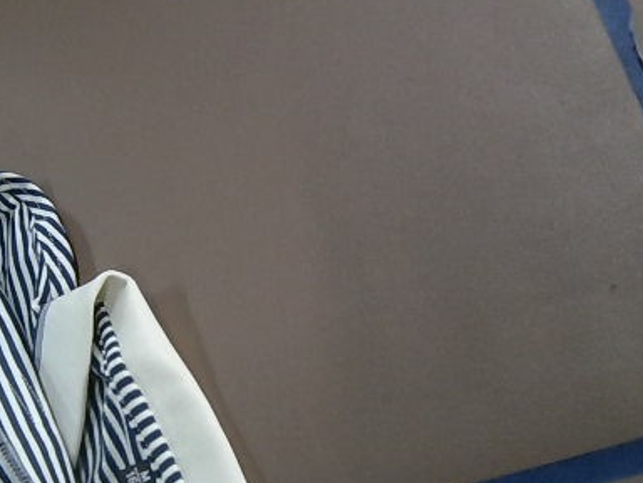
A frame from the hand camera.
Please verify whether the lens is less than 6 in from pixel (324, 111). no
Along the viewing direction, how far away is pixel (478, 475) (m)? 0.249 m
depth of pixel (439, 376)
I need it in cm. 26.7 cm
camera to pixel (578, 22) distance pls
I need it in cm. 29.3 cm
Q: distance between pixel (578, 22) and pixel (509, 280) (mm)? 100 mm
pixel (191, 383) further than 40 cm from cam no
